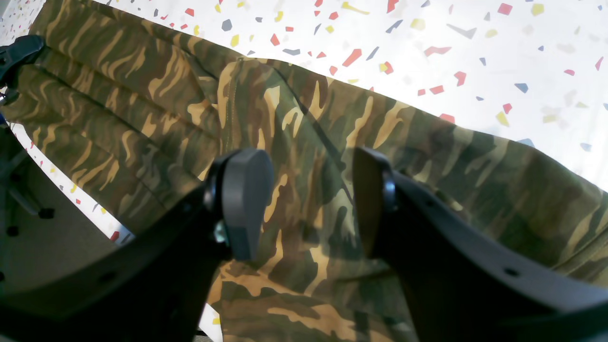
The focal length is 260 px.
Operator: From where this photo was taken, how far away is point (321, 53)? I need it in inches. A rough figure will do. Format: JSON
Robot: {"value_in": 10}
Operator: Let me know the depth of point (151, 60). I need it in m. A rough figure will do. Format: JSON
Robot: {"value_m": 0.33}
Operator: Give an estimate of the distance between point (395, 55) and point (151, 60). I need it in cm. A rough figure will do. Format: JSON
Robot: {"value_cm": 30}
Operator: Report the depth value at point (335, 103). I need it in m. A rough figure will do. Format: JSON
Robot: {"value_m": 0.25}
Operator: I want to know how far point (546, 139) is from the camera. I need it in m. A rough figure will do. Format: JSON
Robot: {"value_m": 0.20}
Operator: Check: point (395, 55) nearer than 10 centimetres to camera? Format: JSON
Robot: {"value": false}
